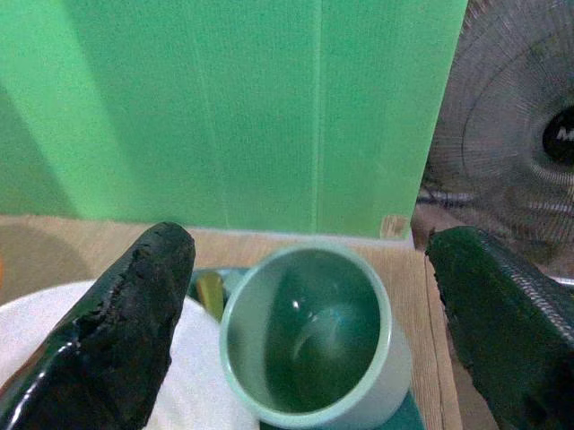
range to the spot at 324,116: 0.249 m
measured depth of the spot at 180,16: 0.222 m
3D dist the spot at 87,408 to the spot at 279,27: 0.214 m
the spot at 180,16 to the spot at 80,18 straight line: 0.069 m
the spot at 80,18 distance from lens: 0.233 m
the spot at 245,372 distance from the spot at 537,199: 0.566 m
